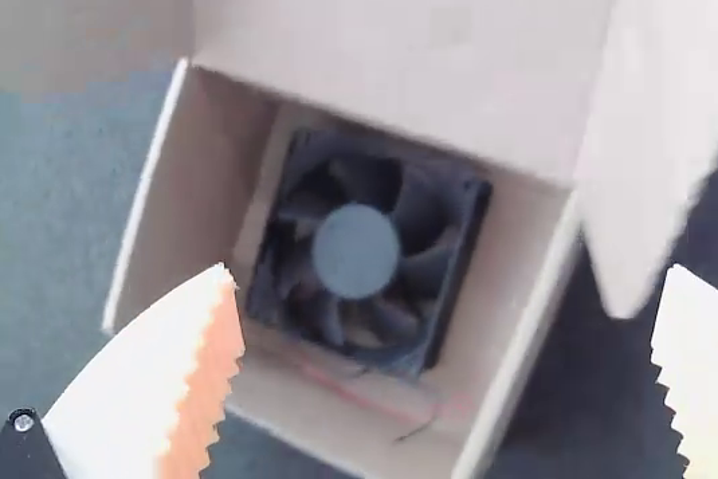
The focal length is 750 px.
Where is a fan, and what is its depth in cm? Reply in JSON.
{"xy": [360, 252], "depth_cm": 34.0}
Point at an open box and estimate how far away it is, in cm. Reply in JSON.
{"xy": [149, 199], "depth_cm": 28.9}
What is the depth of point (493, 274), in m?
0.339
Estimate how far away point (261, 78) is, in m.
0.278
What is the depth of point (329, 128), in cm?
36.3
